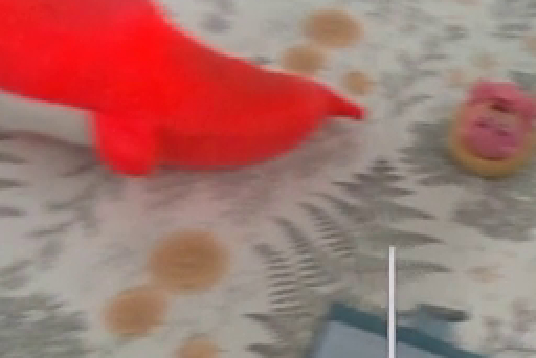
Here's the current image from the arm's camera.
Planning a pinch grasp on the small pink toy at (495, 132): how wide is it in centimetres?
5.1 cm

What depth does the camera see the small pink toy at (495, 132) at in centimetres?
47.8 cm

